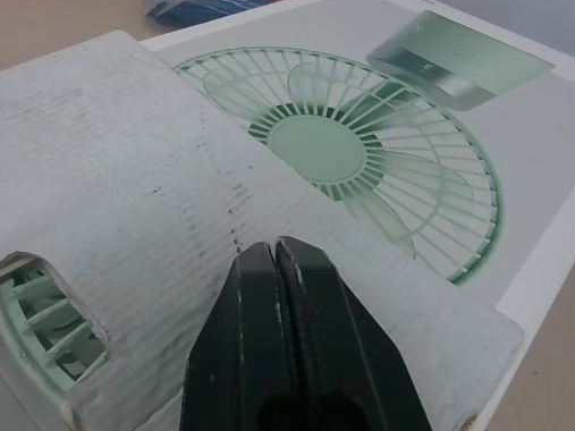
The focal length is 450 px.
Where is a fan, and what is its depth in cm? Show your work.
Pixel: (386, 152)
Opposite edges: (243, 48), (497, 233)
Apparent size = √((497 - 243)² + (233 - 48)²) = 314 px
Physical size ≈ 10.6 cm
Depth = focal length · physical size / apparent size = 450 · 10.6 / 314 = 15.2 cm
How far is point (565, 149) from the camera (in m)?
0.157
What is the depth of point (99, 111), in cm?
13.2
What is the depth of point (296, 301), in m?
0.074
